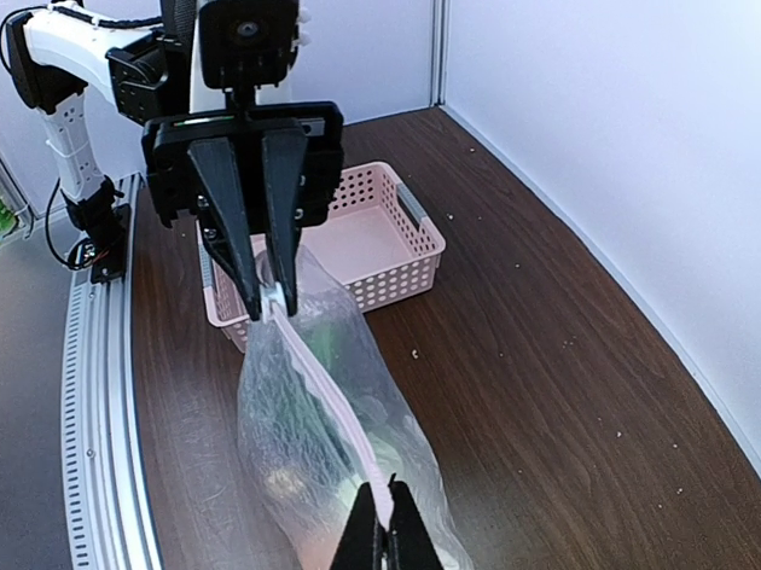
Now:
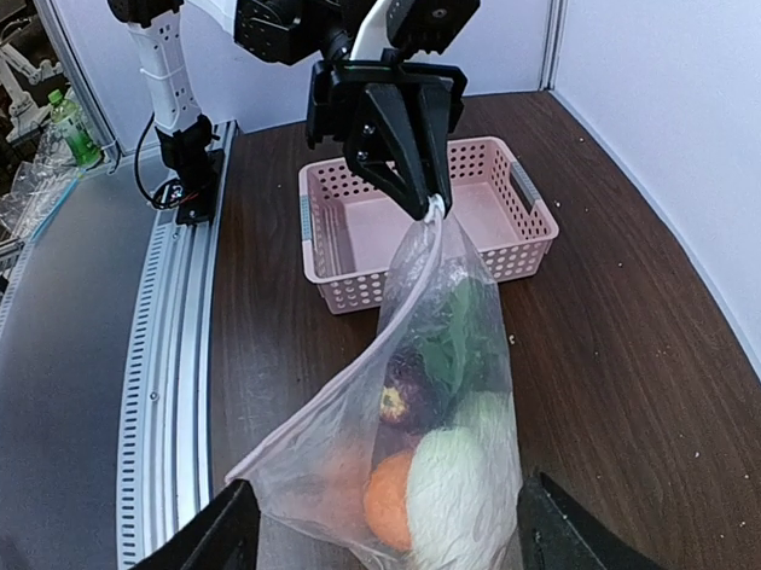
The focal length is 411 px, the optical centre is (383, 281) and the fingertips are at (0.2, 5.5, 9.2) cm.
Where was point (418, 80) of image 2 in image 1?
[262, 127]
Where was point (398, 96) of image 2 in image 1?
[229, 152]
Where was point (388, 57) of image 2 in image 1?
[231, 102]
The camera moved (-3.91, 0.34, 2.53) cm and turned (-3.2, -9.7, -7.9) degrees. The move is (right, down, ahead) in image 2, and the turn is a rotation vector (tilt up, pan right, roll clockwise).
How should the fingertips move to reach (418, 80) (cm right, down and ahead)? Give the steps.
In image 1: (262, 127)
Lens distortion: too large to triangulate
Estimated depth ≈ 22.8 cm
Right of the camera ≈ 2.1 cm
Down from the camera ≈ -12.2 cm
Offset = (right, down, depth) - fingertips = (2.1, -12.2, 22.8) - (0.2, 5.5, 9.2) = (1.9, -17.7, 13.6) cm
Would closing now pinch that exact spot? no
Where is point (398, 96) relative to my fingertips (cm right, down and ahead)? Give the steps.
In image 1: (229, 152)
Lens distortion: too large to triangulate
Estimated depth ≈ 21.5 cm
Right of the camera ≈ 0.8 cm
Down from the camera ≈ -10.4 cm
Offset = (right, down, depth) - fingertips = (0.8, -10.4, 21.5) - (0.2, 5.5, 9.2) = (0.6, -15.9, 12.3) cm
Would closing now pinch that exact spot? no
